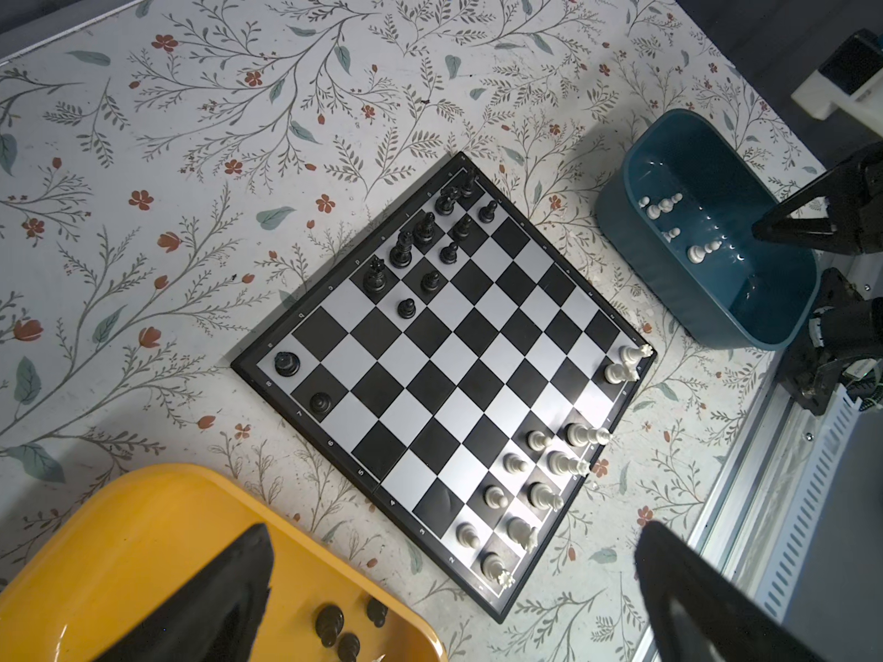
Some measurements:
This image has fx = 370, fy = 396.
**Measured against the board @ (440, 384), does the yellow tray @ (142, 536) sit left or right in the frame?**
left

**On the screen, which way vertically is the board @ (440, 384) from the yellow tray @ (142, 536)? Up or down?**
up

